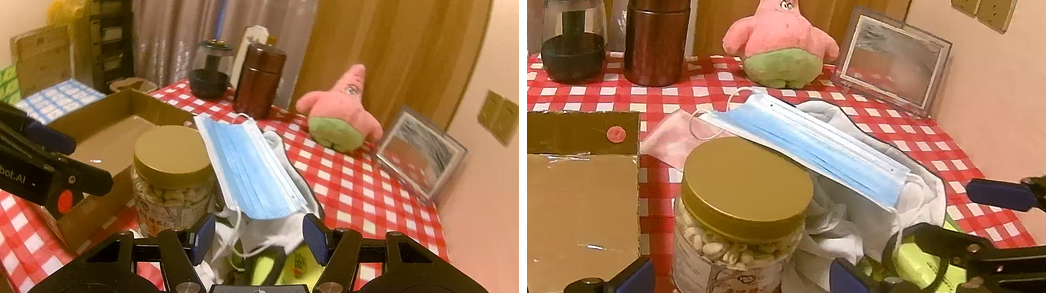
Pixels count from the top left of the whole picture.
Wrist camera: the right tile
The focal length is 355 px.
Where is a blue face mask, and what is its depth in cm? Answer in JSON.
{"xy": [814, 154], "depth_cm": 28.8}
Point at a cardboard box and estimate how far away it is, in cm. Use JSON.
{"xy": [529, 209], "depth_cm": 34.0}
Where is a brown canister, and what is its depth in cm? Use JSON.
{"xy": [658, 28], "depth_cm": 54.4}
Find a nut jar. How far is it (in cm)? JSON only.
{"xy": [741, 237], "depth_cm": 22.2}
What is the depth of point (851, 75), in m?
0.69
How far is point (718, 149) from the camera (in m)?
0.26
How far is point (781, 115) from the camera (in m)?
0.33
